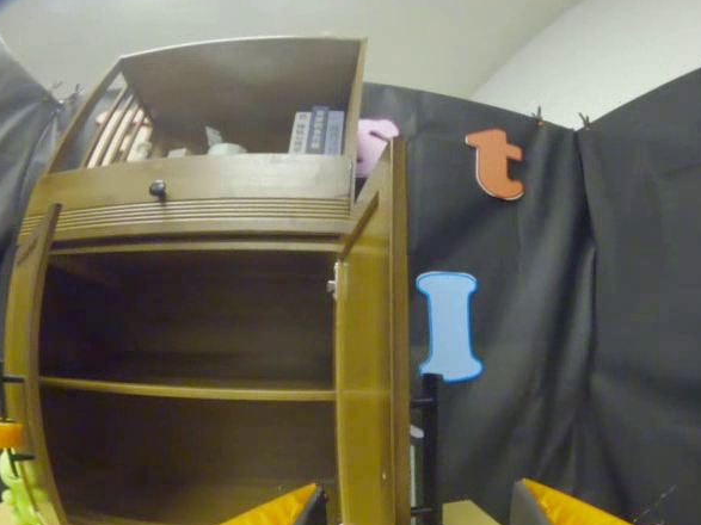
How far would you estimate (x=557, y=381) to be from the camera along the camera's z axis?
0.896 m

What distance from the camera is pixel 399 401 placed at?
0.691 feet

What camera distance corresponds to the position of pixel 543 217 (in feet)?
3.527

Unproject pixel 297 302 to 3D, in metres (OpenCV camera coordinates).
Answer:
(-0.121, 0.101, 0.867)

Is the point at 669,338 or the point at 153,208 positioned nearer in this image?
the point at 153,208

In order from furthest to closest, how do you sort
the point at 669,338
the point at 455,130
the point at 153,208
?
the point at 455,130
the point at 669,338
the point at 153,208

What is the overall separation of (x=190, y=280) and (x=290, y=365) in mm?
328

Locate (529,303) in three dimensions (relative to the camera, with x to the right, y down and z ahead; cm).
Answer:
(49.2, 11.7, 96.8)

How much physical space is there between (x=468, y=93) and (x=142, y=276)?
2900 millimetres

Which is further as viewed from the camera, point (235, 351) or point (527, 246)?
point (527, 246)

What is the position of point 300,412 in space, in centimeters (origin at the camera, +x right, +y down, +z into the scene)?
(-12.6, 38.3, 81.5)

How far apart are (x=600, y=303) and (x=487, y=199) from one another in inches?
19.17

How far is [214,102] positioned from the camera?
0.922m

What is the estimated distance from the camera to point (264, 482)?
744 millimetres

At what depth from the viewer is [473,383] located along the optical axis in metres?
0.904

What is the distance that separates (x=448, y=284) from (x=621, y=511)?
87.9 cm

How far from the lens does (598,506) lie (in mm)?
691

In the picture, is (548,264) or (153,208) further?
(548,264)

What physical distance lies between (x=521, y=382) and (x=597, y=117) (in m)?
1.190

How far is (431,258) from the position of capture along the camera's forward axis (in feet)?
3.345

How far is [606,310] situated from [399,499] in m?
0.986

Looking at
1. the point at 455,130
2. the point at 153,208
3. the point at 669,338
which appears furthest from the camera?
the point at 455,130

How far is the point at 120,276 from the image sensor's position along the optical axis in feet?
2.397
